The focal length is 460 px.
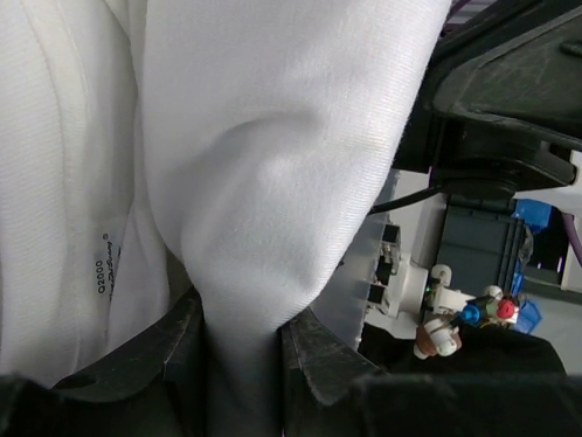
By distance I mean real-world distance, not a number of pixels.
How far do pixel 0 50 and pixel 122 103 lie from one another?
3.4 cm

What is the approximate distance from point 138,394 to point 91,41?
2.97 inches

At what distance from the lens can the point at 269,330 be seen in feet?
0.359

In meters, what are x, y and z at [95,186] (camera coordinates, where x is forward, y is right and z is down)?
(0.107, -0.047, -0.008)

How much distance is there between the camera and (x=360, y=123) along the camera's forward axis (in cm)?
9.9

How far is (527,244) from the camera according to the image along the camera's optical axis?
207.1cm

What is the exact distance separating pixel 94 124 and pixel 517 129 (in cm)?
10.8

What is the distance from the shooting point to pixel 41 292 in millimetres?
95

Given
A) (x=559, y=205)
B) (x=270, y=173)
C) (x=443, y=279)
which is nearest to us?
(x=270, y=173)

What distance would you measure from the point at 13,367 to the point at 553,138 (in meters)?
0.151

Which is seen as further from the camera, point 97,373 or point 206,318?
point 206,318

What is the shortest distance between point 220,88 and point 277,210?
0.095ft

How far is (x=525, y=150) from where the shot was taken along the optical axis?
0.300 meters

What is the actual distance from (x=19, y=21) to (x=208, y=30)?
0.035 meters

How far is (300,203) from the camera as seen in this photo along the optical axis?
9.9 cm

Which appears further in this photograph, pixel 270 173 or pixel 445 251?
pixel 445 251

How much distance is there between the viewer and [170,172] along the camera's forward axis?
112mm

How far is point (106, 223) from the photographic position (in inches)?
4.49

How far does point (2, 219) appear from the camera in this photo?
0.084m

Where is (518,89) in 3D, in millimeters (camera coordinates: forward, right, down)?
(117, 56, -32)

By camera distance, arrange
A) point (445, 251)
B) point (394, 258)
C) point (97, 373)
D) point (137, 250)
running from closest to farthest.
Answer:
point (97, 373), point (137, 250), point (394, 258), point (445, 251)

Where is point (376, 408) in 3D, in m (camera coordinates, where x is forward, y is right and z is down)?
(0.035, 0.007, 0.015)

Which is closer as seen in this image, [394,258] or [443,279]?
[394,258]
